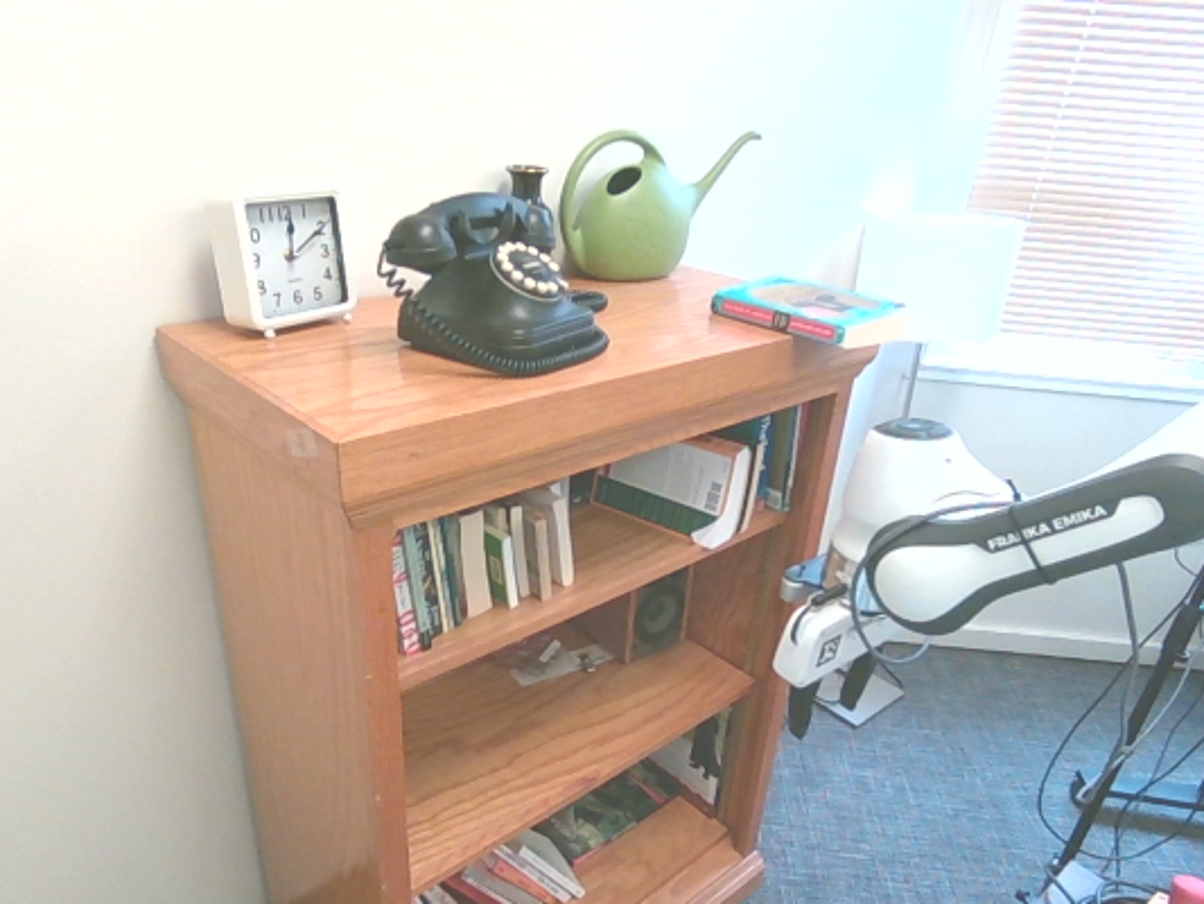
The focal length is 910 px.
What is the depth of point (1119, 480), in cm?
62.0
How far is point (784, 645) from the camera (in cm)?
87.3
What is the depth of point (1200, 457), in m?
0.60
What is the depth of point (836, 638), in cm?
88.3
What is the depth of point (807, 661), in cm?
86.0
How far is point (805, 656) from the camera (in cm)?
85.8
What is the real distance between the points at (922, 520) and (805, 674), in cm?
21.0
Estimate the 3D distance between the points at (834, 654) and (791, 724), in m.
0.11
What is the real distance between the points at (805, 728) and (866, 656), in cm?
10.5
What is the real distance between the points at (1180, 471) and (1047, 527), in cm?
8.7
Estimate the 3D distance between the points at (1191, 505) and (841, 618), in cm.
31.9
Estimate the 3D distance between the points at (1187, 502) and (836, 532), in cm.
31.2
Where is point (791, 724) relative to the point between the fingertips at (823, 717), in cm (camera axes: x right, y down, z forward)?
-4.2, 0.2, -2.9
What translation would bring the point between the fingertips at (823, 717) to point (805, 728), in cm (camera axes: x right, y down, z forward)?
-3.2, 0.3, -4.5
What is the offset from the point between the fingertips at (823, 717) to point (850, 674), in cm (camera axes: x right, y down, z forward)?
3.1, -4.6, 0.5
